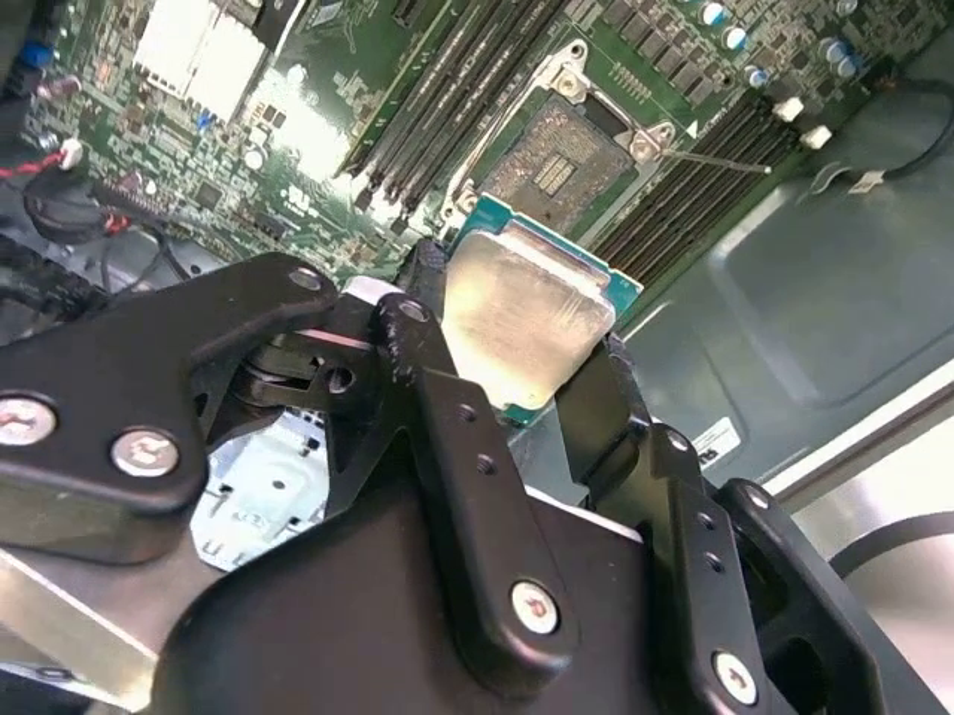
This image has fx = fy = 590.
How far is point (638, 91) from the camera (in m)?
0.264
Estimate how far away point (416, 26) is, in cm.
25.0
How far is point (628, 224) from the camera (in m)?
0.299
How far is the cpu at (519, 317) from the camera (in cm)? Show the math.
Physical span ≈ 4.1 cm
Edges: (446, 272), (585, 358)
Span in the image = √((585 - 446)² + (358 - 272)²) = 163 px
Distance = focal length · physical span / span in the image = 590 · 4.1 / 163 = 14.8 cm
